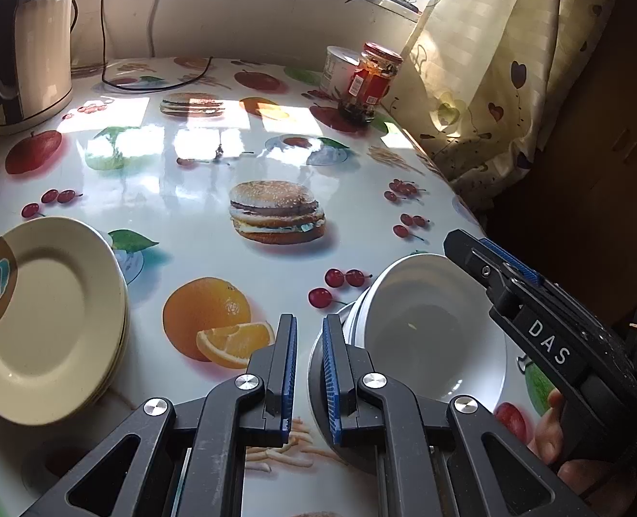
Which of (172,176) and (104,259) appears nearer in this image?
(104,259)

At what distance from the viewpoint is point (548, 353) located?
0.246 feet

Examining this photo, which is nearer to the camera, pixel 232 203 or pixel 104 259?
pixel 104 259

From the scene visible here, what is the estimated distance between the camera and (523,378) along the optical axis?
0.264 metres

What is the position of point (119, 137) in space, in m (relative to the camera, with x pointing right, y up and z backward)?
(-0.224, 0.135, -0.259)

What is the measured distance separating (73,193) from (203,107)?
0.214 metres

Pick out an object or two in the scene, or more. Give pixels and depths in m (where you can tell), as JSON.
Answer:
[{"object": "electric kettle", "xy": [29, 45]}, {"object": "white bowl", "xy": [430, 335], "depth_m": 0.158}, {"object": "white tub", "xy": [338, 69], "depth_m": 0.438}, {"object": "red-lidded jar", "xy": [372, 79], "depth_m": 0.385}]

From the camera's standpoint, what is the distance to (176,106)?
32.3 cm

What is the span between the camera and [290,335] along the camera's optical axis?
106 mm

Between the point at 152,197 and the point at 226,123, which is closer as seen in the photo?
the point at 152,197

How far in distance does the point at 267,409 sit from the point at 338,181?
0.299 m

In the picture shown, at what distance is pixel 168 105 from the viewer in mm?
320

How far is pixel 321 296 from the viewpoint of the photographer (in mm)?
241

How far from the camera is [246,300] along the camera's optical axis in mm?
216

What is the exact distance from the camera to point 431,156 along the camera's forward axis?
599mm

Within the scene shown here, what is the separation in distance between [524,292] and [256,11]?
25.04 inches

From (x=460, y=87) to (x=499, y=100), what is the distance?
0.170 metres

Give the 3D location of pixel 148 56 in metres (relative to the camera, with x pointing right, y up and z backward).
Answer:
(-0.341, 0.408, -0.423)
